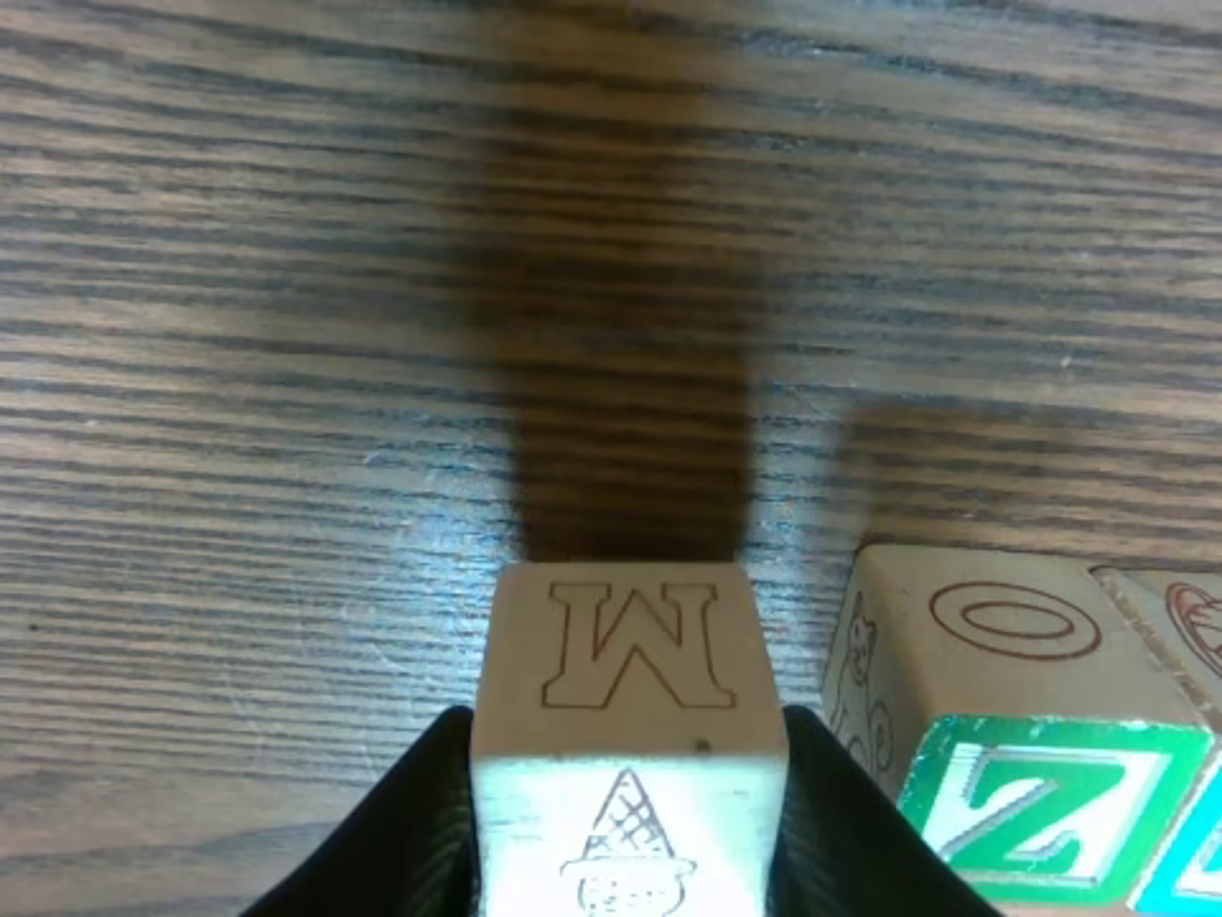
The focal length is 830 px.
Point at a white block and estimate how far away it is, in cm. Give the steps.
Pixel: (630, 729)
Edges: (474, 739), (785, 739)
Size in the image = 785 − 474 = 311 px
Physical size ≈ 3.0 cm
Distance = focal length × physical size / size in the image = 830 × 3.0 / 311 = 8.0 cm
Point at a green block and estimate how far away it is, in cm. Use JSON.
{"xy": [1045, 798], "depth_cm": 8.8}
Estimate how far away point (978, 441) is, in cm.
10.2
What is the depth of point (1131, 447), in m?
0.102
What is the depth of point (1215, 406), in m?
0.099
